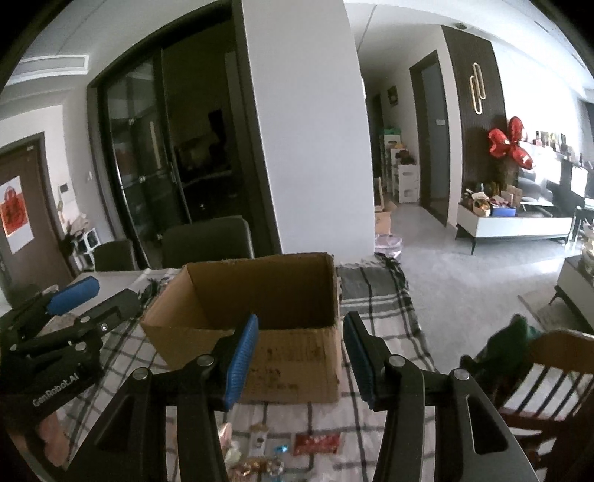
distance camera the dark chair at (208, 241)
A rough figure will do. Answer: roughly 0.69 m
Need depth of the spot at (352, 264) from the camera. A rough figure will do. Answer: roughly 0.55 m
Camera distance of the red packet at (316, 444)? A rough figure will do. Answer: roughly 0.19 m
